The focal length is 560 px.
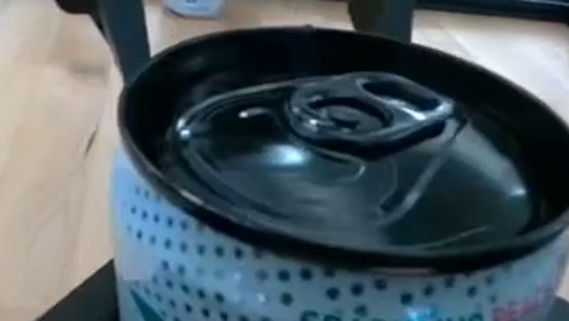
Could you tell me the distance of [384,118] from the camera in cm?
8.3

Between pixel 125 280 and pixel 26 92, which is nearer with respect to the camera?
pixel 125 280

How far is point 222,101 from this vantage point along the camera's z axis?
85mm

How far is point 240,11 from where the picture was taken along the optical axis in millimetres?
537

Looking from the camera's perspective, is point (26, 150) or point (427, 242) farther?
point (26, 150)

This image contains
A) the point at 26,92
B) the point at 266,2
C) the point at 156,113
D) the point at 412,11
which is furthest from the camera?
the point at 266,2

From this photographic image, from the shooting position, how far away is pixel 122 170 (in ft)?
0.223

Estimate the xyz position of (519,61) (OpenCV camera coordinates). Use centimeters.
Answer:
(21.4, -9.0, 54.4)

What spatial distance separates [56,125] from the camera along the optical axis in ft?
1.083

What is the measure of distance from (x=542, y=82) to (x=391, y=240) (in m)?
0.495

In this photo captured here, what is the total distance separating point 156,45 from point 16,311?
273mm

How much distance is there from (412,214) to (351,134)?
14 millimetres

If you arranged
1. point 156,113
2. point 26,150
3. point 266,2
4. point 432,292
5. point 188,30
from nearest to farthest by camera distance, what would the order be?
point 432,292
point 156,113
point 26,150
point 188,30
point 266,2

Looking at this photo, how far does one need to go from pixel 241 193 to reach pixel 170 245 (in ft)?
0.037

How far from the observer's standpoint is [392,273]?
2.24 inches

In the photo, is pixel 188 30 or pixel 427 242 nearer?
pixel 427 242

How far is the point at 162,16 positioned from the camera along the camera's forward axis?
49.8 cm

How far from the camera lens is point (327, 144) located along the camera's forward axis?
7.7 centimetres

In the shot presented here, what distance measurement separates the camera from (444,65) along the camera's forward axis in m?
0.096

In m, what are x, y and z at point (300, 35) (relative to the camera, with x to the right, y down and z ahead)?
(0.002, -0.021, 0.098)

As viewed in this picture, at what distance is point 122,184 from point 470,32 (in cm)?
57.4

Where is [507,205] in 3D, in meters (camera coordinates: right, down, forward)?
(0.028, 0.006, 0.074)

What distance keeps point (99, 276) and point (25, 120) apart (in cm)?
27.4
